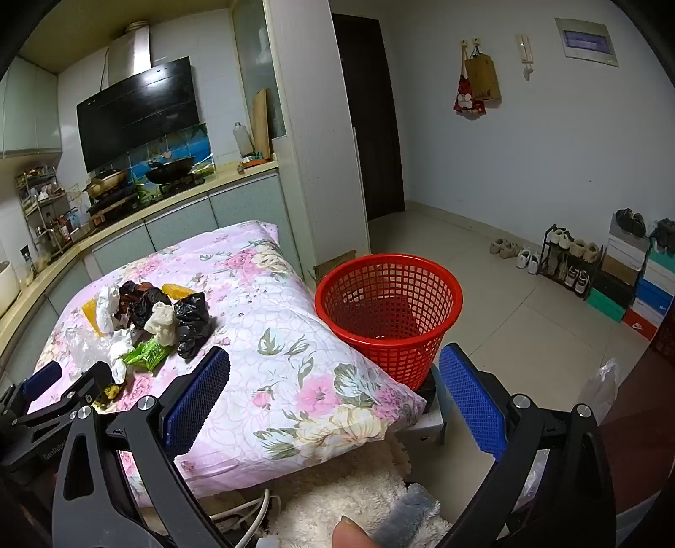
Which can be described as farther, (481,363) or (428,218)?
(428,218)

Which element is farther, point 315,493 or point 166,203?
point 166,203

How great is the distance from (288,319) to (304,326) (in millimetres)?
25

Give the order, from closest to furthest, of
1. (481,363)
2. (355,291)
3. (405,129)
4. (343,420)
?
(343,420)
(355,291)
(481,363)
(405,129)

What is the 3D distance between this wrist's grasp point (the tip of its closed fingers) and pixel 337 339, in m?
0.152

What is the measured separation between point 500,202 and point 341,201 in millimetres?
1281

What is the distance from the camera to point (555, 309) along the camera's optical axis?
1.021m

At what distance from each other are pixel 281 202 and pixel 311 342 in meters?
1.191

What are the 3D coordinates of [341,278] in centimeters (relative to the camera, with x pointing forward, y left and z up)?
(41.8, -1.0, -0.3)

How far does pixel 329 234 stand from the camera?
1253 millimetres

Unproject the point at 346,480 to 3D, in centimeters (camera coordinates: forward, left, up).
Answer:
(21.1, -1.2, -21.5)

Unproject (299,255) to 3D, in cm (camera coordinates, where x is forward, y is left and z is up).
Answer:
(149.8, 20.7, 12.2)

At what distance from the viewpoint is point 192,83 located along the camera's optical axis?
1.106 m

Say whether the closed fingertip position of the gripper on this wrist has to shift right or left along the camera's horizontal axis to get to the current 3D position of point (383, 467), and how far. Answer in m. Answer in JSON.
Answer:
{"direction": "right", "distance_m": 0.054}

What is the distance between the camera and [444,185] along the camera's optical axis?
2022 millimetres

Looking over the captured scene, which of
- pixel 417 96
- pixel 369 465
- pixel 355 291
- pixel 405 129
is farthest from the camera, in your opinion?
pixel 405 129

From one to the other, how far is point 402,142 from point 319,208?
1.583 metres

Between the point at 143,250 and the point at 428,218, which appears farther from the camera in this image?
the point at 428,218

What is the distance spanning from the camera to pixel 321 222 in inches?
47.35

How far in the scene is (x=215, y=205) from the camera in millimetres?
1166

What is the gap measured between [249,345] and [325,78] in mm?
1135

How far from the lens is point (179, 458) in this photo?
0.155 m

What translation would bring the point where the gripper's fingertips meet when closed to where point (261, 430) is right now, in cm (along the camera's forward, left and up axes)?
(5.5, 6.3, -9.2)

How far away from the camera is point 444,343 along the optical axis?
1.055 m

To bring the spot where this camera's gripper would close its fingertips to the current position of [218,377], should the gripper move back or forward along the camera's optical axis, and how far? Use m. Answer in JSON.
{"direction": "back", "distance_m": 0.035}

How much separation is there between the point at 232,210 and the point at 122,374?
1.131m

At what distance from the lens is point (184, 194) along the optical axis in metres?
1.069
